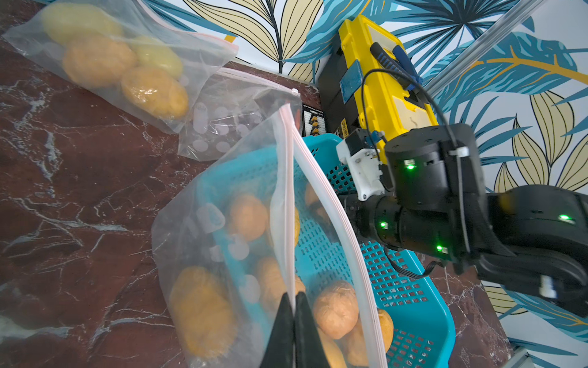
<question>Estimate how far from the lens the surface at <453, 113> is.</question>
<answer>approx. 26.8 inches</answer>
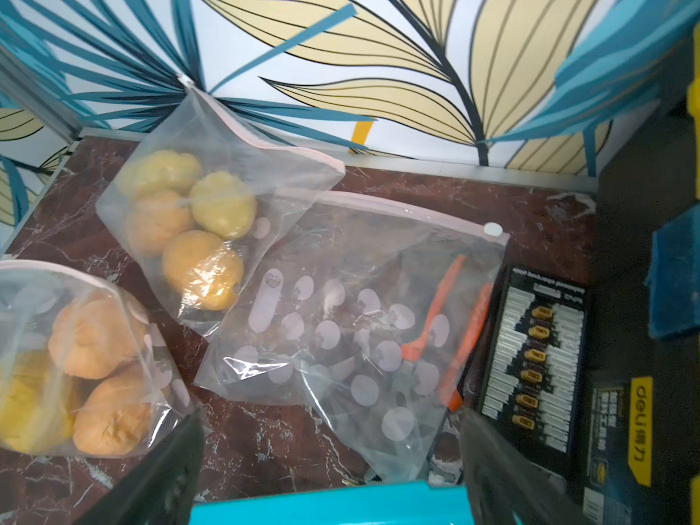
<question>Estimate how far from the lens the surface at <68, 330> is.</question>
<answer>approx. 8.7 inches</answer>
